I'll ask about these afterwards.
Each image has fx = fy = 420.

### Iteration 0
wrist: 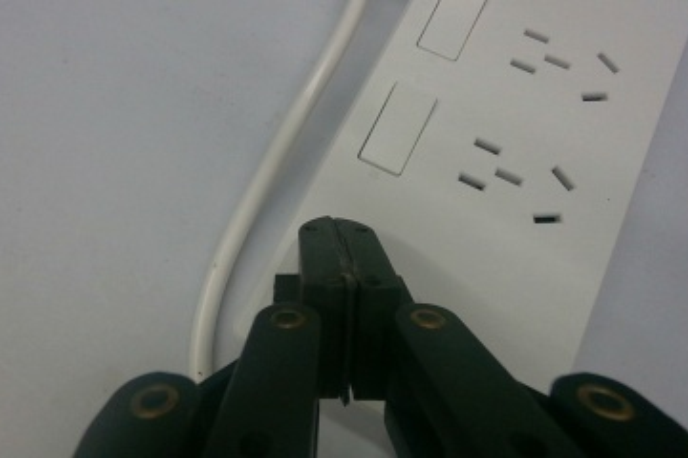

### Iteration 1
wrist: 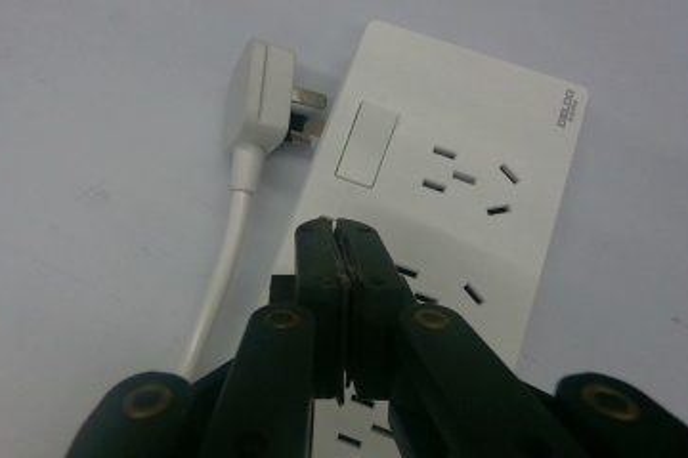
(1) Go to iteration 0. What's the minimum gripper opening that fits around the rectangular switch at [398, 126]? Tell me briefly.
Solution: The estimated width of the rectangular switch at [398, 126] is 1.3 cm.
